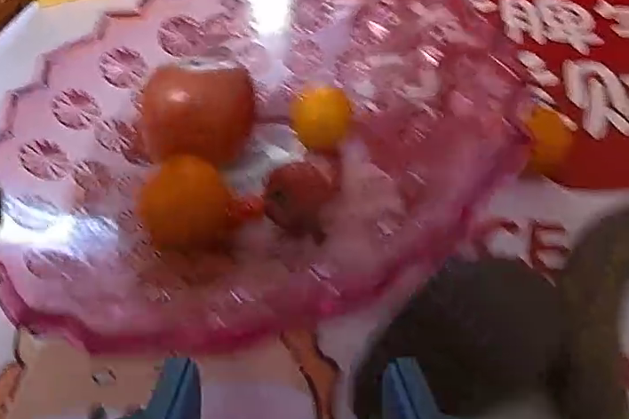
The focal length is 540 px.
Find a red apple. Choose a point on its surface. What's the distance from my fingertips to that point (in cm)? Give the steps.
Where the fingertips would meet: pixel (295, 380), depth ~ 12.9 cm
Red apple: pixel (197, 106), depth ~ 26.8 cm
Ahead = object depth - fingertip depth = 26.8 - 12.9 = 13.9 cm
Right of the fingertips ~ -4.8 cm
Down from the fingertips ~ -10.0 cm
Distance = sqrt(ahead**2 + right**2 + down**2) = sqrt(13.9**2 + (-4.8)**2 + (-10.0)**2) = 17.8 cm
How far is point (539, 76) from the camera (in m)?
0.314
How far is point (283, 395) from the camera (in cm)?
21.7
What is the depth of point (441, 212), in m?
0.186
